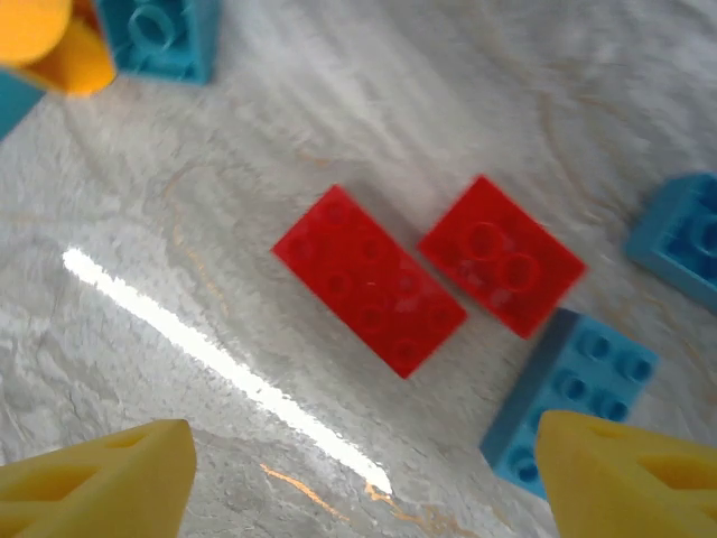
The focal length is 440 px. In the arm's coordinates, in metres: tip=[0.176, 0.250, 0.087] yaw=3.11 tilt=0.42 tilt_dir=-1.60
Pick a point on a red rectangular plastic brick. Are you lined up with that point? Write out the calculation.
Red rectangular plastic brick: pixel (370, 294)
Going straight down, the gripper lands at: (363, 358)
Offset right in the image ≈ 0.003 m
Offset up in the image ≈ 0.026 m
Image right, in the arm's axes = (cos(yaw), sin(yaw)) = (cos(3.11), sin(3.11)) = (-1.000, 0.032)
Image up, in the arm's axes = (-sin(yaw), cos(yaw)) = (-0.032, -1.000)
Move = offset right · image right + offset up · image up = 0.003 · (-1.000, 0.032) + 0.026 · (-0.032, -1.000) = (-0.004, -0.026) m
Goal = tip + move = (0.176, 0.250) + (-0.004, -0.026) = (0.172, 0.224) m
Length of the move = √((-0.004)² + (-0.026)²) = 0.026 m
Lined up (within 0.02 m)? 0.026 ≥ 0.02, so no
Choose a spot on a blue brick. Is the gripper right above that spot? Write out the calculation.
Blue brick: pixel (571, 397)
Going straight down, the gripper lands at: (363, 358)
Offset right in the image ≈ 0.071 m
Offset up in the image ≈ -0.010 m
Image right, in the arm's axes = (cos(yaw), sin(yaw)) = (cos(3.11), sin(3.11)) = (-1.000, 0.032)
Image up, in the arm's axes = (-sin(yaw), cos(yaw)) = (-0.032, -1.000)
Move = offset right · image right + offset up · image up = 0.071 · (-1.000, 0.032) + (-0.010) · (-0.032, -1.000) = (-0.071, 0.012) m
Goal = tip + move = (0.176, 0.250) + (-0.071, 0.012) = (0.105, 0.262) m
Length of the move = √((-0.071)² + 0.012²) = 0.072 m
Lined up (within 0.02 m)? 0.072 ≥ 0.02, so no
